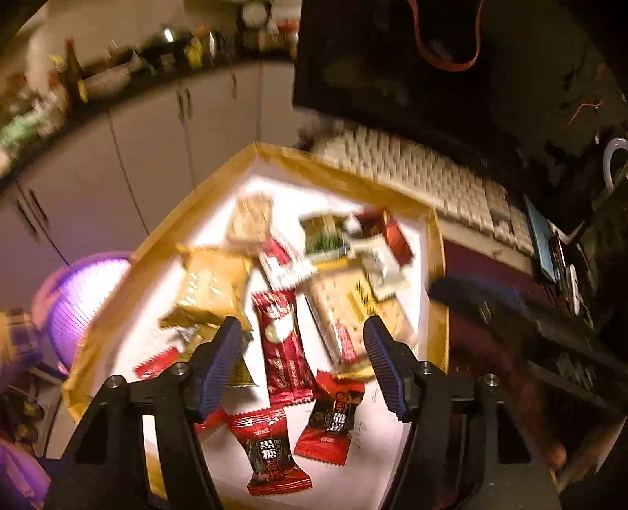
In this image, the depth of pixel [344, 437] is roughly 126 millimetres.
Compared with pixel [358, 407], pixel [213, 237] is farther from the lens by 76 millimetres.
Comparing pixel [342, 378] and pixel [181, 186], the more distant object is pixel [181, 186].
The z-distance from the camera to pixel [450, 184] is 331 millimetres.
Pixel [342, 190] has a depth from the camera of 290 millimetres.
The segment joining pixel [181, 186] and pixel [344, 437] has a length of 1250 millimetres.
